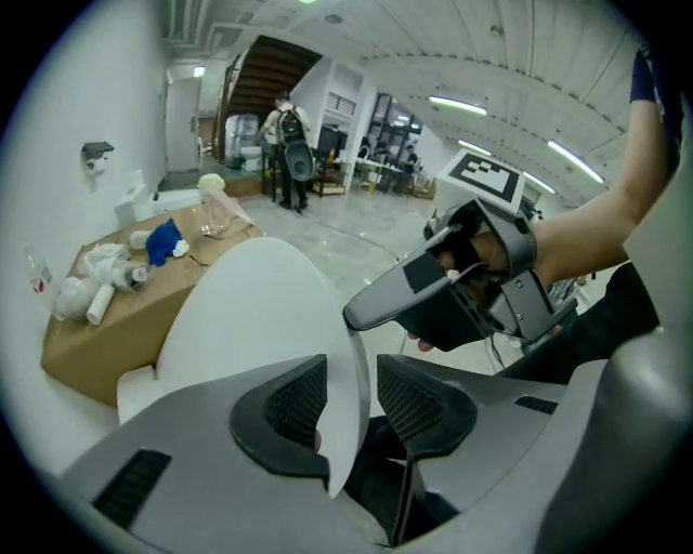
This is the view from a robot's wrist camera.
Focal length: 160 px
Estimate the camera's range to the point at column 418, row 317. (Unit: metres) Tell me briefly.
The depth is 0.13 m.
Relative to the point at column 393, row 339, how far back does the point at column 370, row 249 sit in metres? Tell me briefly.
The point at column 370, row 249 sits 0.83 m further back.
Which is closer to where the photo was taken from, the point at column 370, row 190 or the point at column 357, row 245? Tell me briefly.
Closer: the point at column 357, row 245
